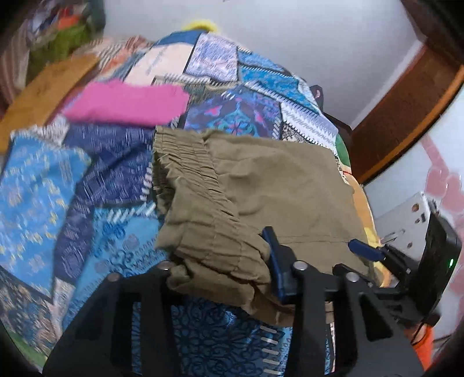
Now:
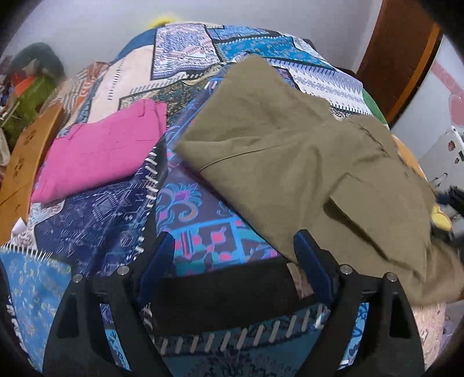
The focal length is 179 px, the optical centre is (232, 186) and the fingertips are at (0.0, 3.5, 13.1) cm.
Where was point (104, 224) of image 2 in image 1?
[129, 144]
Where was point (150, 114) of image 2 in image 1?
[179, 97]
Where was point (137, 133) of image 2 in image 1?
[167, 104]
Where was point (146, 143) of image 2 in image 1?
[172, 112]
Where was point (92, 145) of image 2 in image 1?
[130, 97]
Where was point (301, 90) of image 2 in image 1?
[282, 119]
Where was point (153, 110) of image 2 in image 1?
[181, 95]
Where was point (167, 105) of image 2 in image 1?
[189, 96]
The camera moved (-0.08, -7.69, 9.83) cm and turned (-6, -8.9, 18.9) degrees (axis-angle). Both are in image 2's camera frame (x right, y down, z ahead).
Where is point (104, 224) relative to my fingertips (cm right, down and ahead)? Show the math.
Match in image 1: (129, 144)
Lens distortion: too large to triangulate
Estimated depth ≈ 13.9 cm
Right of the camera ≈ -12.6 cm
Down from the camera ≈ 3.6 cm
Offset = (right, down, depth) - fingertips = (-12.6, 3.6, 13.9) - (0.0, 3.5, 13.1) = (-12.6, 0.1, 0.8) cm
Would the fingertips close on that exact spot? no
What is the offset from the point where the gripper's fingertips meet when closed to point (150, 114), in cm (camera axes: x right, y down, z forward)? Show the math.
Match in image 1: (179, 97)
Lens distortion: too large to triangulate
Estimated depth ≈ 23.3 cm
Right of the camera ≈ -12.3 cm
Down from the camera ≈ -11.0 cm
Offset = (right, down, depth) - fingertips = (-12.3, -11.0, 23.3) - (0.0, 3.5, 13.1) = (-12.3, -14.5, 10.2) cm
Would the fingertips close on that exact spot? no
